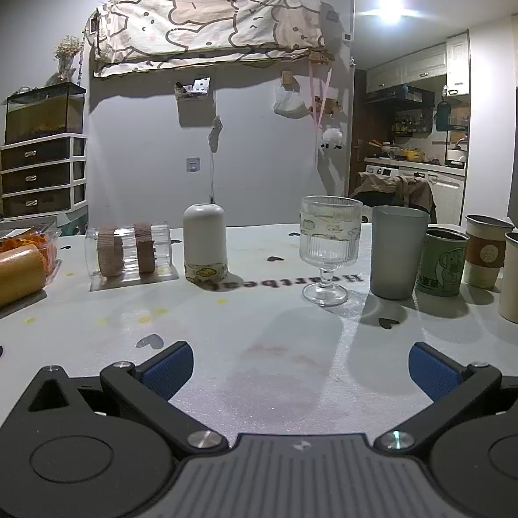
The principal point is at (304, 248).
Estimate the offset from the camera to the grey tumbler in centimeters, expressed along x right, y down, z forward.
11.6, -4.8, 37.7
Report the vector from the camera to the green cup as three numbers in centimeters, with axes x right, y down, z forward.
19.0, -0.1, 41.3
